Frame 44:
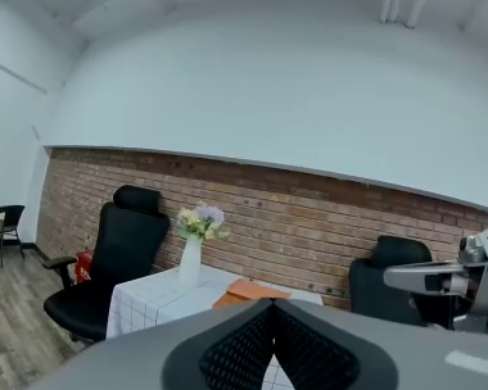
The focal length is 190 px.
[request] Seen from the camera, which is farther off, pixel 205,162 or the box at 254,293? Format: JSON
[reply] {"answer": "pixel 205,162"}
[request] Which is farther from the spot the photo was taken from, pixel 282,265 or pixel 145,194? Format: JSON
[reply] {"answer": "pixel 145,194"}
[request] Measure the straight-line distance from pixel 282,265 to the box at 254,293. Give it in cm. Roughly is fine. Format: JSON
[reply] {"answer_cm": 38}
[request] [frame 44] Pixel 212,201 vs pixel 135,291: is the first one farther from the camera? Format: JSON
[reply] {"answer": true}
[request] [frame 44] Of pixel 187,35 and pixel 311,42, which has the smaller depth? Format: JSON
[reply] {"answer": "pixel 311,42"}
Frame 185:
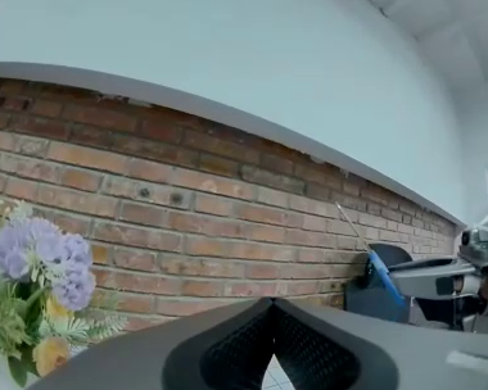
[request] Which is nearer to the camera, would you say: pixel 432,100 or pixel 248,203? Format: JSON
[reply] {"answer": "pixel 248,203"}
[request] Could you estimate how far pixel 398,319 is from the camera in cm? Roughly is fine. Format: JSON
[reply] {"answer_cm": 58}
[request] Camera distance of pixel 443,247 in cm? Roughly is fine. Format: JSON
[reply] {"answer_cm": 114}
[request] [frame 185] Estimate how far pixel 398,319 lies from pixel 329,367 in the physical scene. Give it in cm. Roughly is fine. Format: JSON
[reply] {"answer_cm": 95}
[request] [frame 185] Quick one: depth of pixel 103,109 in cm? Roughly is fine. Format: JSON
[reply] {"answer_cm": 47}
